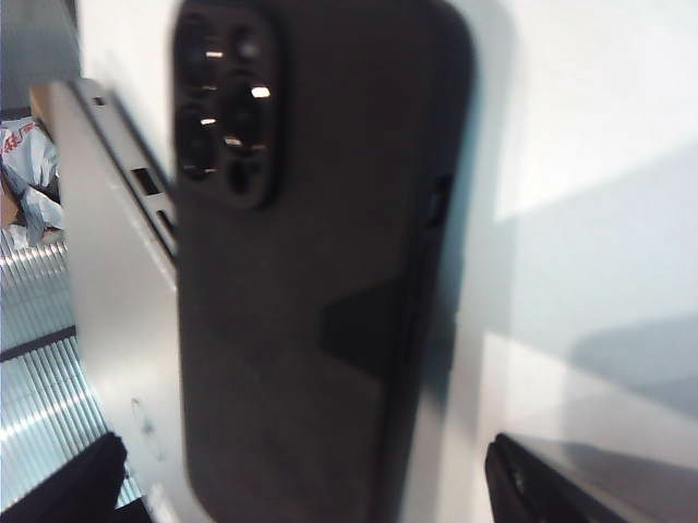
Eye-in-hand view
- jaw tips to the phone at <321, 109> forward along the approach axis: 3.4 cm.
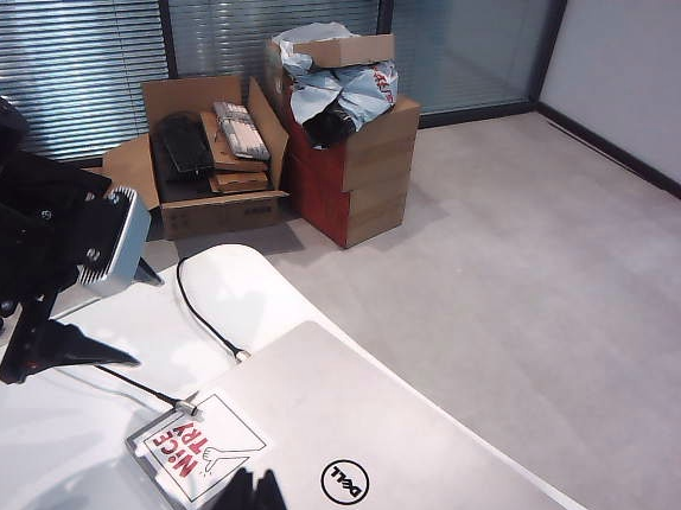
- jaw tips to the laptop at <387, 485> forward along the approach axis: 23.3 cm.
